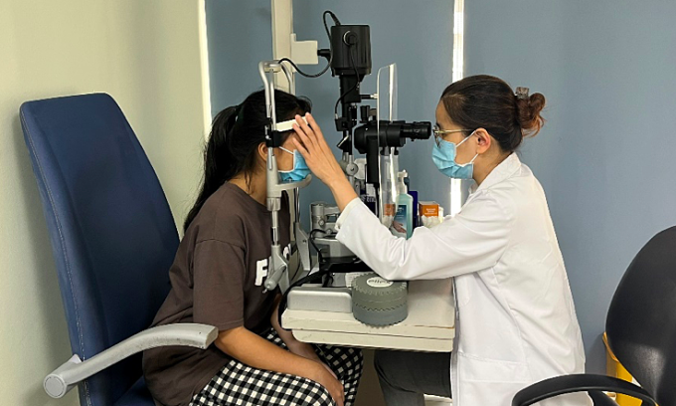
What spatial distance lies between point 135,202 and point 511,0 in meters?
1.39

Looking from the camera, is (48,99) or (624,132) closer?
(48,99)

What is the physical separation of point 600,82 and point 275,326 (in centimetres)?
137

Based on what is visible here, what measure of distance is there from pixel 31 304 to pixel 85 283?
22 cm

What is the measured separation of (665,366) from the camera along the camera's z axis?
118 centimetres

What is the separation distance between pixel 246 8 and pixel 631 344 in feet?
5.41

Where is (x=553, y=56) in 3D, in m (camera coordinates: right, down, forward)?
(0.73, -0.49, 2.10)

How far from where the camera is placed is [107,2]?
166 centimetres

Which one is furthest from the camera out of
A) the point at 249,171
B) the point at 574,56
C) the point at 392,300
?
the point at 574,56

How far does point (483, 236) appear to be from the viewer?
1344 mm

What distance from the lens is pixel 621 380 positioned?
1.23 meters

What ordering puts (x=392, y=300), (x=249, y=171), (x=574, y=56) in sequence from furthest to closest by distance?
(x=574, y=56) > (x=249, y=171) > (x=392, y=300)

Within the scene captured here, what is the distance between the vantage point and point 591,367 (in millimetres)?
2328

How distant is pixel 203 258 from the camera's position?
1.31 metres

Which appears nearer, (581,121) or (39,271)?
(39,271)

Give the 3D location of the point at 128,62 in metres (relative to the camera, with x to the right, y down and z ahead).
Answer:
(-0.60, -0.40, 1.78)

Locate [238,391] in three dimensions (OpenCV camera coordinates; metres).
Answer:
(-0.21, 0.40, 1.33)

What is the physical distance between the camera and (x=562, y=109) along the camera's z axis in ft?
6.98

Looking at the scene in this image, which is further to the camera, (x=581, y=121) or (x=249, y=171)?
(x=581, y=121)

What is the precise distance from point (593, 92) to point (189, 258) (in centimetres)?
148

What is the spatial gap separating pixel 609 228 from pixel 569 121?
41cm

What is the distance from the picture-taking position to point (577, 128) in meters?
2.13

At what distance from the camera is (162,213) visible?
1604mm
